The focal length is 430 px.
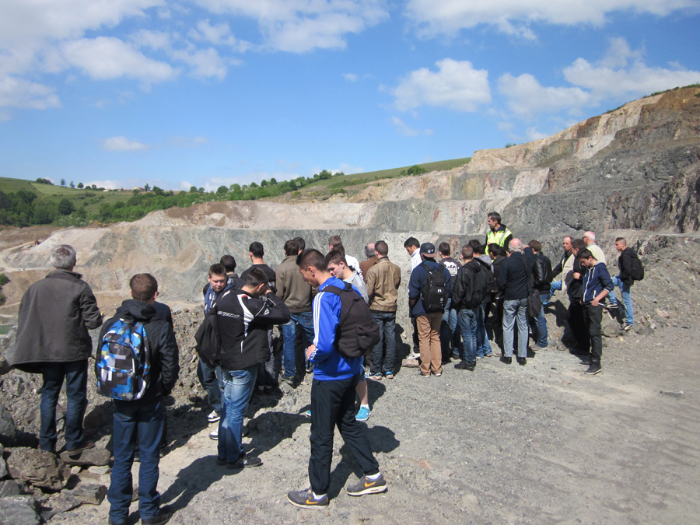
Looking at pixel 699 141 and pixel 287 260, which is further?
pixel 699 141

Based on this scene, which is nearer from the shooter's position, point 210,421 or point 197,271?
point 210,421

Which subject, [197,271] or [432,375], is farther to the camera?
[197,271]

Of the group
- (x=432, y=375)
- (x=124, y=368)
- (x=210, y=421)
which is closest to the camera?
(x=124, y=368)

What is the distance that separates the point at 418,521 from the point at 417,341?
14.0 ft

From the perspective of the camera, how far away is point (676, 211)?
690 inches

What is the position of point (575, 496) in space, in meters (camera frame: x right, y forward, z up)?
(1.91, 3.66, -1.99)

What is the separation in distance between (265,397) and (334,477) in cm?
209

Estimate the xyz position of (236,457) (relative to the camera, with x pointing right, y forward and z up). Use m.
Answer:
(-1.10, 4.17, -1.89)

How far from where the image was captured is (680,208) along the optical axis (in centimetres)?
1733

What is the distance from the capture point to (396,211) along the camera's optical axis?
34.8 m

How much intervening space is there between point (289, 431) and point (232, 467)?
916 millimetres

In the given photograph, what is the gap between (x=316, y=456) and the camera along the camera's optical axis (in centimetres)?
349

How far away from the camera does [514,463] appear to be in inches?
164

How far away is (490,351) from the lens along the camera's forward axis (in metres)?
7.69

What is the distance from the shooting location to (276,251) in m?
32.2

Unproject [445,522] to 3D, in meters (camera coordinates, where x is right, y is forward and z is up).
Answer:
(0.74, 3.35, -2.02)

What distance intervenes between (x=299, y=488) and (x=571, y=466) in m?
2.60

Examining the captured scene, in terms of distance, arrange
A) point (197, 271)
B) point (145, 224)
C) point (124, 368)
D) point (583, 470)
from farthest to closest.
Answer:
point (145, 224), point (197, 271), point (583, 470), point (124, 368)

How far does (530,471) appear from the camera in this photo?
4035 millimetres

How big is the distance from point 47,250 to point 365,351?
41.6 meters

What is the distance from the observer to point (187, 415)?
18.1 ft

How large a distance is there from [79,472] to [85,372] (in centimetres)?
97
